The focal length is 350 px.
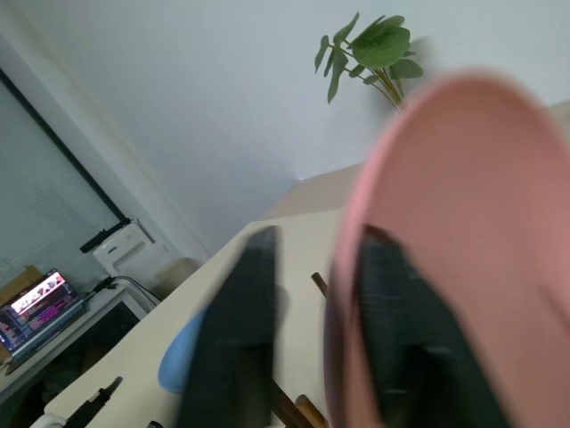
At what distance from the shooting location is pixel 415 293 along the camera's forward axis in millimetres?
71

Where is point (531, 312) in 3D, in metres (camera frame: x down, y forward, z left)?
(0.043, 0.151, -0.109)

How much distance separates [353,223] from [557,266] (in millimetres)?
135

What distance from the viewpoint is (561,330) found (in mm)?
154

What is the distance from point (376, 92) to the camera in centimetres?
69.6

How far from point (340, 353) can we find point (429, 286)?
25 millimetres

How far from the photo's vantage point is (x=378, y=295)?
0.234ft

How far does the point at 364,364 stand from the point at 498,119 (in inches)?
5.14

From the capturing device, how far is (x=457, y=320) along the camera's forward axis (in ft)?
0.22

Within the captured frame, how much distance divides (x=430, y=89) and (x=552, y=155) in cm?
8.6

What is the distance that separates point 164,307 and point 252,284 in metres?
0.77

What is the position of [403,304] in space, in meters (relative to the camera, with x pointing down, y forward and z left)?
(0.018, 0.069, -0.024)

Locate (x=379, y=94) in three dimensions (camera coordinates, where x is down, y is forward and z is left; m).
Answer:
(-0.238, 0.695, -0.197)

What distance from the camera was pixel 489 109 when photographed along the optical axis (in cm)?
14.7

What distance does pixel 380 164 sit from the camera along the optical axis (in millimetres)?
98

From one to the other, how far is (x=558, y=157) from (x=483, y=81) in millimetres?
62

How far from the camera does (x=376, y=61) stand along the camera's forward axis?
54.3cm

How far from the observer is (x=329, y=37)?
2.272 ft
